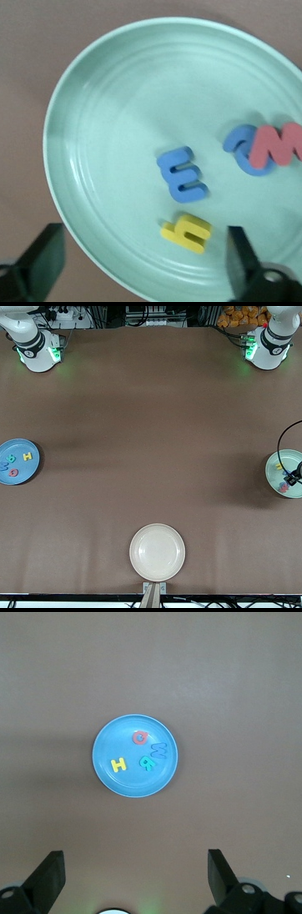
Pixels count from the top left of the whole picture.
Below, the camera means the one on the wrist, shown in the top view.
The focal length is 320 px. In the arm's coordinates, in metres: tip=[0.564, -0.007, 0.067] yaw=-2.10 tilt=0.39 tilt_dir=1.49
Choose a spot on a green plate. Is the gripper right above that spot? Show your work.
Green plate: pixel (106, 87)
Spot straight below the gripper: (182, 193)
Error right in the image ≈ -0.053 m
Error up in the image ≈ 0.071 m
Image right, in the arm's axes = (cos(yaw), sin(yaw)) = (cos(-2.10), sin(-2.10)) = (-0.505, -0.863)
Image up, in the arm's axes = (-sin(yaw), cos(yaw)) = (0.863, -0.505)
Move = error right * image right + error up * image up = -0.053 * (-0.505, -0.863) + 0.071 * (0.863, -0.505) = (0.088, 0.010) m
Target = tip + move = (0.564, -0.007) + (0.088, 0.010) = (0.652, 0.003) m
Distance to move = sqrt(0.088^2 + 0.010^2) = 0.089 m
Lined up (within 0.02 m)? 0.089 >= 0.02, so no
